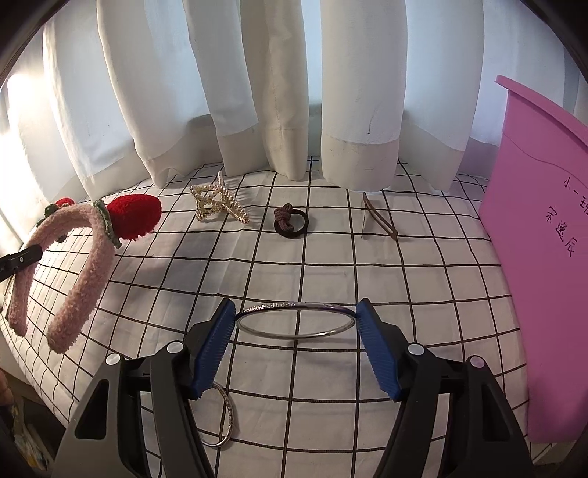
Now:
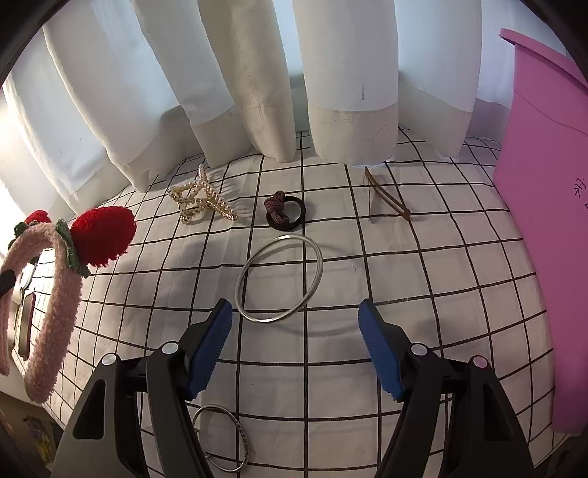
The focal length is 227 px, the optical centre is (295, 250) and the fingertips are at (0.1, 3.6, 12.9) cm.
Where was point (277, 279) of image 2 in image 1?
[277, 275]
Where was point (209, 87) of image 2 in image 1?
[239, 103]
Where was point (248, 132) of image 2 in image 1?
[266, 150]
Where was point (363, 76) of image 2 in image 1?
[371, 113]
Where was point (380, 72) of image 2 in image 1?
[387, 109]
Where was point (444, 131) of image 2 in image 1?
[438, 167]
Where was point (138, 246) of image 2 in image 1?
[151, 234]
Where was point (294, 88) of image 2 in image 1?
[311, 116]
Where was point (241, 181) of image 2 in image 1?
[254, 192]
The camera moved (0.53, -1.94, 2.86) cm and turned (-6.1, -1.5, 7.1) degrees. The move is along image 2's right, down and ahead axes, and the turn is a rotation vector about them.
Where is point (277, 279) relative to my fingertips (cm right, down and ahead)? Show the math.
Match in image 1: (277, 275)
Lens distortion: small
Without the rotation = (277, 275) rotated by (6.1, 1.5, -7.1) degrees = (285, 252)
Disparity in y = 252 − 279 = -27 px
Pixels from centre = 252 − 250 = 2 px
Depth = (focal length × move down − pixels from centre × move ahead) ÷ disparity = (227 × (-1.94) − 2 × 2.86) ÷ (-27) = (-440.38 − 5.72) ÷ (-27) = -446.1 ÷ (-27) = 16.5 cm
Right of the camera = (x − centre x) × depth ÷ focal length = (277 − 295) × 16.5 ÷ 227 = -1.3 cm
Down from the camera = (y − centre y) × depth ÷ focal length = (279 − 250) × 16.5 ÷ 227 = 2.1 cm
From the fingertips = (right, down, depth) − fingertips = (-1.3, 2.1, 16.5) − (0.1, 3.6, 12.9) = (-1.4, -1.5, 3.6) cm
Is that point where the fingertips would close? no
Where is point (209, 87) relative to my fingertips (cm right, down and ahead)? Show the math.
Match in image 1: (239, 103)
Lens distortion: too large to triangulate
Estimated depth ≈ 18.2 cm
Right of the camera ≈ -9.1 cm
Down from the camera ≈ -17.4 cm
From the fingertips = (right, down, depth) − fingertips = (-9.1, -17.4, 18.2) − (0.1, 3.6, 12.9) = (-9.2, -21.0, 5.3) cm
Is that point where the fingertips would close? no
